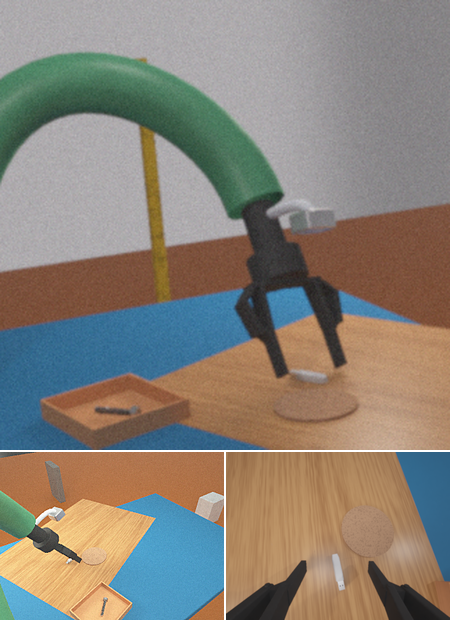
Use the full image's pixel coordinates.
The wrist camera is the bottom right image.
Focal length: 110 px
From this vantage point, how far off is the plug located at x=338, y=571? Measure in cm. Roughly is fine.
16 centimeters
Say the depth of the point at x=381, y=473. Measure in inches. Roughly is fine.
9 inches
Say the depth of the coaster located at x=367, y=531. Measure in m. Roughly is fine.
0.19 meters
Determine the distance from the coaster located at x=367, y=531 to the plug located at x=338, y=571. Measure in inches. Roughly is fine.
3 inches
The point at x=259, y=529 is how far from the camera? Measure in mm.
171 millimeters
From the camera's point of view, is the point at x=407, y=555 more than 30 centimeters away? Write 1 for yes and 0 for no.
0
